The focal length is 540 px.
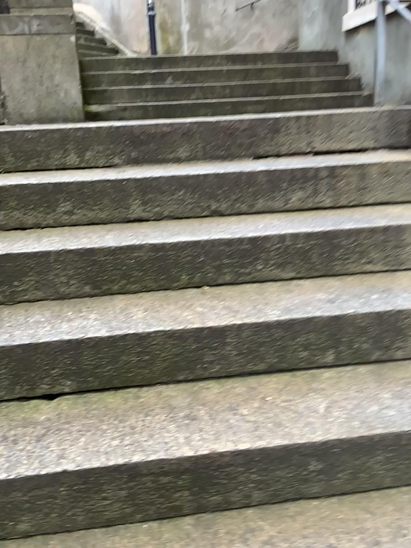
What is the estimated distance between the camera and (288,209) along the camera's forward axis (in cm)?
200

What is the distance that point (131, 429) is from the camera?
1.29m

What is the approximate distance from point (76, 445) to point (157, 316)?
0.43 metres

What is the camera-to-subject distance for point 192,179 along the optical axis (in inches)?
78.0

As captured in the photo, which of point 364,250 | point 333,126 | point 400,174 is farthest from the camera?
point 333,126

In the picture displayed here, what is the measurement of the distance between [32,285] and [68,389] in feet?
1.28

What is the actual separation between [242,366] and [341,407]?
0.30 meters

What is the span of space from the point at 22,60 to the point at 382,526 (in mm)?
3296

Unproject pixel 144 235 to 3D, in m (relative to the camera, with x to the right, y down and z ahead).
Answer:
(-0.20, -0.13, 1.75)

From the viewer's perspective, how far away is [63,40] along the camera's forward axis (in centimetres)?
344

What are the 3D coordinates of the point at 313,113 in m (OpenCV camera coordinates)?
(0.46, -0.69, 2.33)

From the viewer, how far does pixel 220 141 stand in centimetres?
227

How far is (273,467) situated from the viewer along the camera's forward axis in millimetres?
1250

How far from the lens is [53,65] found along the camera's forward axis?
3.46 m

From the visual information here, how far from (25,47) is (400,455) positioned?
321 cm

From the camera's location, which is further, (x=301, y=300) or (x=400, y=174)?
(x=400, y=174)

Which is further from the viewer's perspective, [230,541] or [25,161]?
[25,161]

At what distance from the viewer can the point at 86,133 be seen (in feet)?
7.11

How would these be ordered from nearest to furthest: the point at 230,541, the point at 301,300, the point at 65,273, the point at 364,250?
the point at 230,541
the point at 301,300
the point at 65,273
the point at 364,250

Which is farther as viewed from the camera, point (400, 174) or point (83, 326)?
point (400, 174)

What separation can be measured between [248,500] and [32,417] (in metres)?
0.57

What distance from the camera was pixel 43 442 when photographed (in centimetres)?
125

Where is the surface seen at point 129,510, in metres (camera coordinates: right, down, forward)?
(-0.17, 0.54, 1.23)
